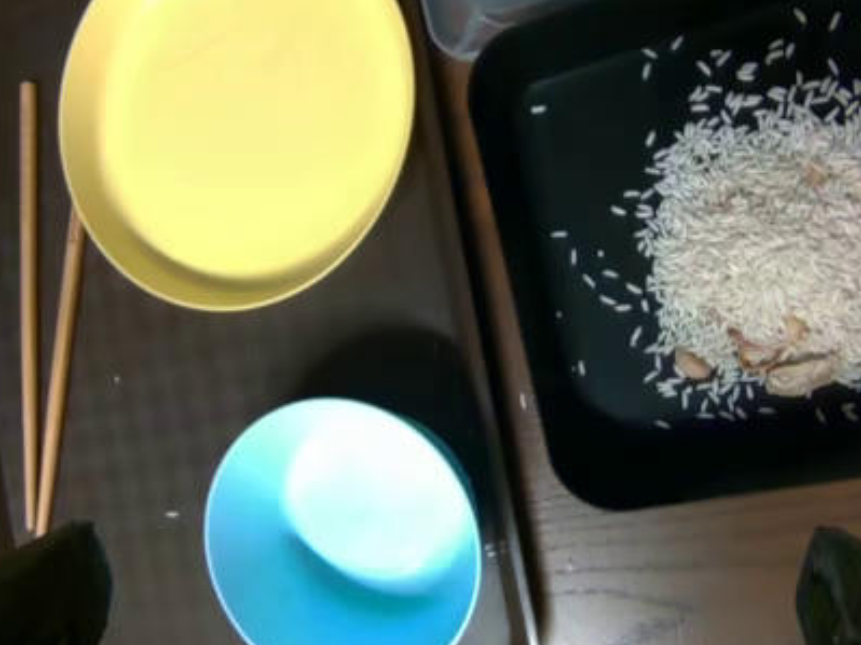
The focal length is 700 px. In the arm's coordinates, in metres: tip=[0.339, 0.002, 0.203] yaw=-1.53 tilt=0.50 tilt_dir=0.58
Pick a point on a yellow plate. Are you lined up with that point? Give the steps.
Yellow plate: pixel (238, 108)
Spot straight below the gripper: (583, 411)
Offset right in the picture ≈ -0.164 m
Offset up in the picture ≈ 0.141 m
Picture right, in the arm's axes = (cos(yaw), sin(yaw)) = (cos(-1.53), sin(-1.53)) = (0.041, -0.999)
Picture up, in the arm's axes = (-sin(yaw), cos(yaw)) = (0.999, 0.041)
Move = offset right * picture right + offset up * picture up = -0.164 * (0.041, -0.999) + 0.141 * (0.999, 0.041) = (0.134, 0.170) m
New position = tip + move = (0.339, 0.002) + (0.134, 0.170) = (0.473, 0.172) m
Distance to move = sqrt(0.134^2 + 0.170^2) = 0.216 m
Lined up (within 0.02 m)? 0.216 >= 0.02, so no
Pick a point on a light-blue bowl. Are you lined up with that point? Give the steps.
Light-blue bowl: pixel (352, 635)
Spot straight below the gripper: (583, 411)
Offset right in the picture ≈ -0.098 m
Offset up in the picture ≈ -0.100 m
Picture right, in the arm's axes = (cos(yaw), sin(yaw)) = (cos(-1.53), sin(-1.53)) = (0.041, -0.999)
Picture up, in the arm's axes = (-sin(yaw), cos(yaw)) = (0.999, 0.041)
Move = offset right * picture right + offset up * picture up = -0.098 * (0.041, -0.999) + (-0.100) * (0.999, 0.041) = (-0.104, 0.094) m
New position = tip + move = (0.339, 0.002) + (-0.104, 0.094) = (0.235, 0.096) m
Distance to move = sqrt((-0.104)^2 + 0.094^2) = 0.140 m
Lined up (within 0.02 m)? 0.140 >= 0.02, so no
